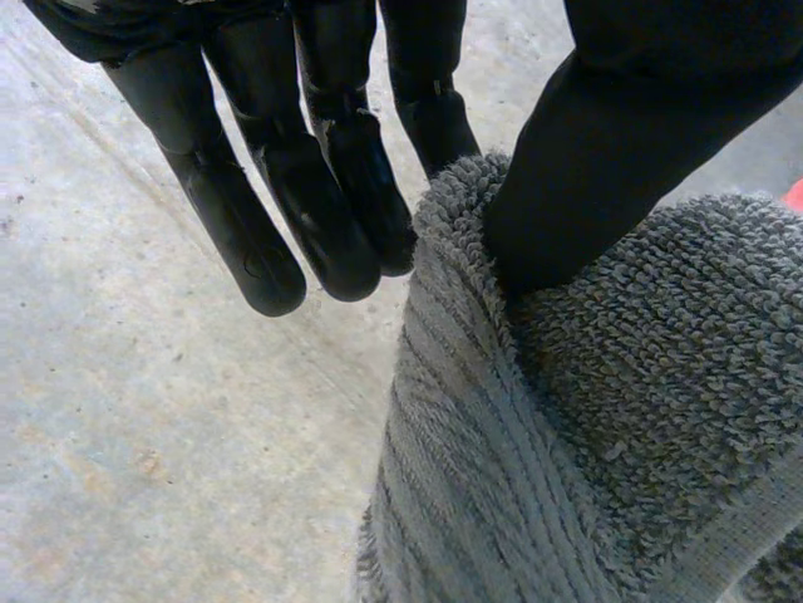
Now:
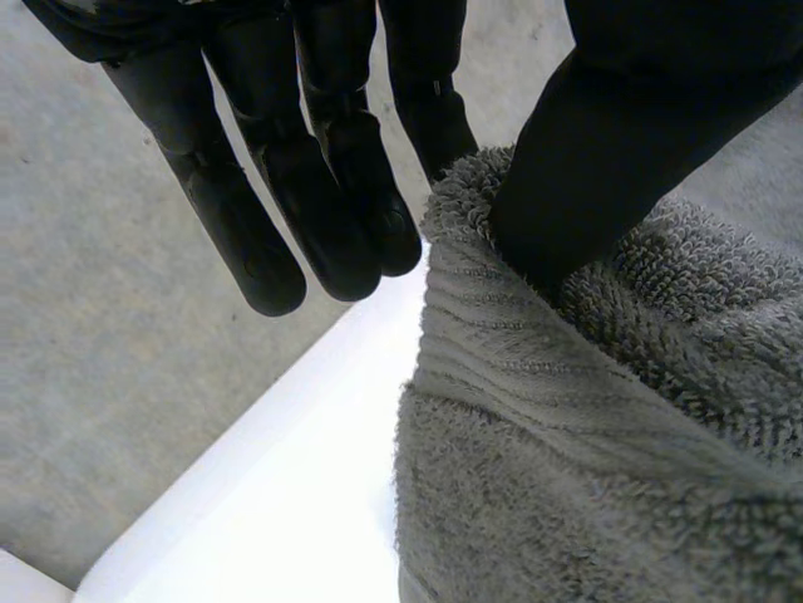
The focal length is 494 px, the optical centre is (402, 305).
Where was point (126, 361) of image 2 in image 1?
out of view
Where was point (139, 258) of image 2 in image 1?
[256, 558]
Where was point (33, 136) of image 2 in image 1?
[178, 459]
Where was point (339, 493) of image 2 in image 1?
out of view
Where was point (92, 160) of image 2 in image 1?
[221, 472]
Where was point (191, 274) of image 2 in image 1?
[301, 569]
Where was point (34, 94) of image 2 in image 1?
[182, 424]
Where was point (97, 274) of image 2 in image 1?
[219, 579]
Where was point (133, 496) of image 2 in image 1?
out of view
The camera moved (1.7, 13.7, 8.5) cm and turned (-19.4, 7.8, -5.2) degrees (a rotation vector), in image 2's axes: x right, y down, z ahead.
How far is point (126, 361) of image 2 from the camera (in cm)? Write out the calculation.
Match in image 1: out of view, so can't triangulate
Depth ≈ 58.5 cm
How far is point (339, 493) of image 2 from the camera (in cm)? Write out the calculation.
Match in image 1: out of view, so can't triangulate
Depth ≈ 34.7 cm
